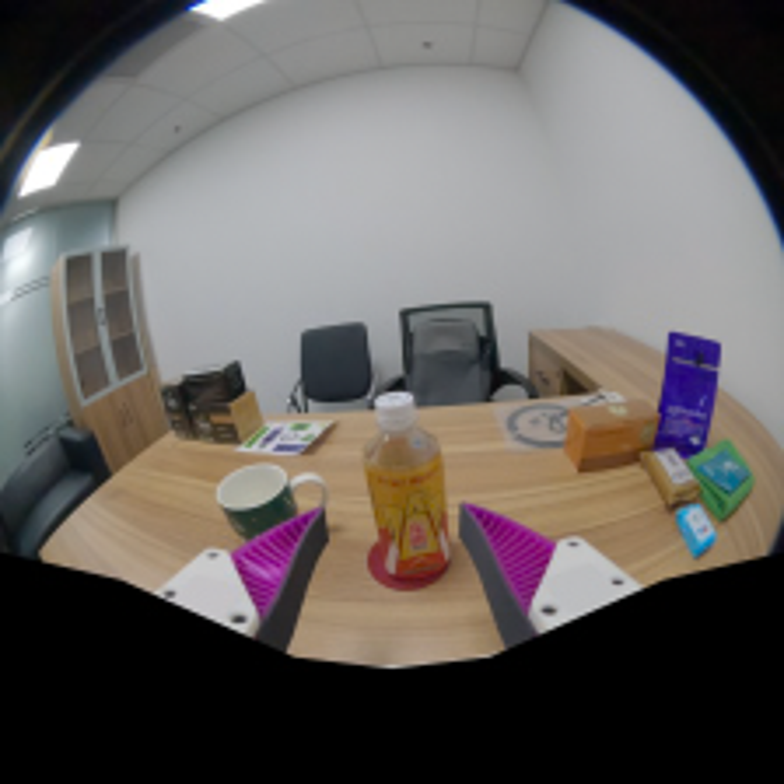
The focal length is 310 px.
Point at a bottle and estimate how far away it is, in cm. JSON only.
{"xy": [404, 467], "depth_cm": 21.9}
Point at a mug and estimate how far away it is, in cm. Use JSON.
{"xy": [271, 505], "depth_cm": 27.8}
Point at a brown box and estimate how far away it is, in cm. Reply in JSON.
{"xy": [614, 435], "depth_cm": 34.8}
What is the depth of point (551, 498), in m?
0.346
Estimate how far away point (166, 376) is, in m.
2.049
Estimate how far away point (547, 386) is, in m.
1.109
